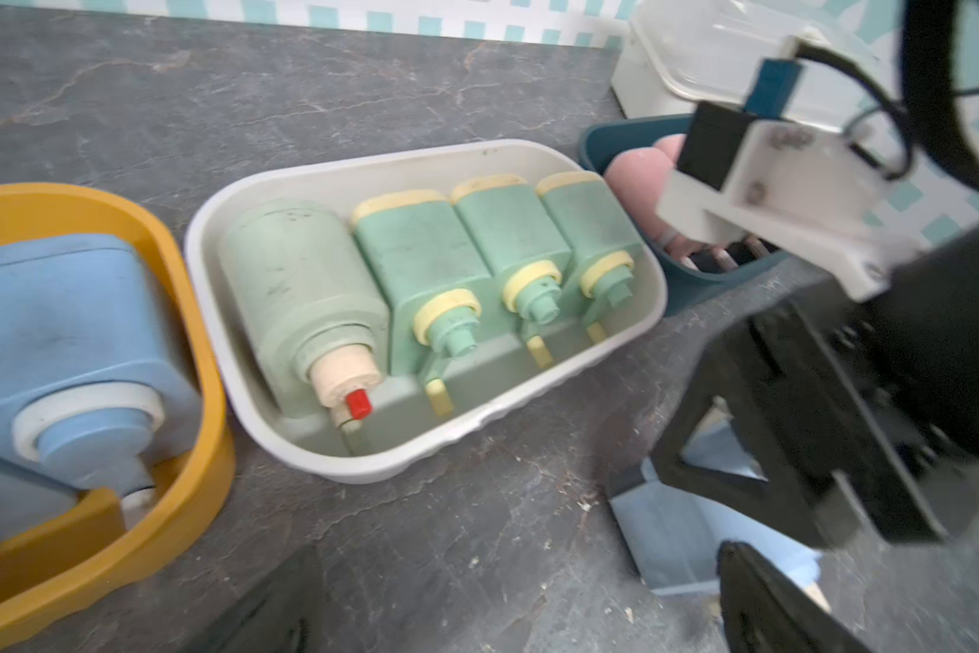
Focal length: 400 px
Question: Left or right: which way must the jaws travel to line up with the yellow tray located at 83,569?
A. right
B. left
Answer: B

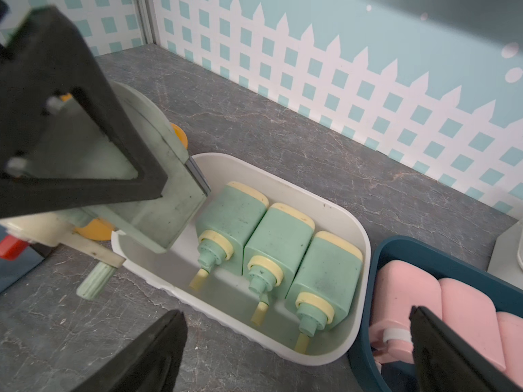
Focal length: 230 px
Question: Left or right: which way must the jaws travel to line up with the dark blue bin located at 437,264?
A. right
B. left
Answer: A

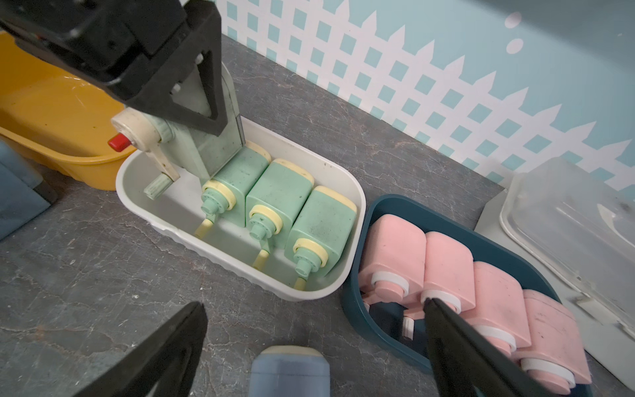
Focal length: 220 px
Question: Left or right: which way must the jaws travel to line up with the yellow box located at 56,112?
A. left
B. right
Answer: A

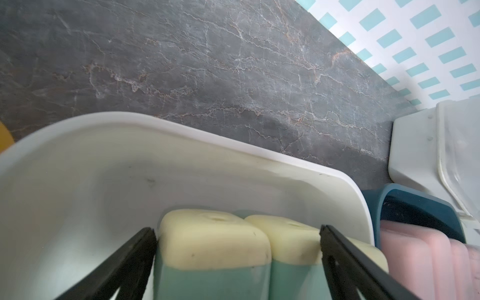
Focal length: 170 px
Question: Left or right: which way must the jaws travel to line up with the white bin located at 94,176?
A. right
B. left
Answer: B

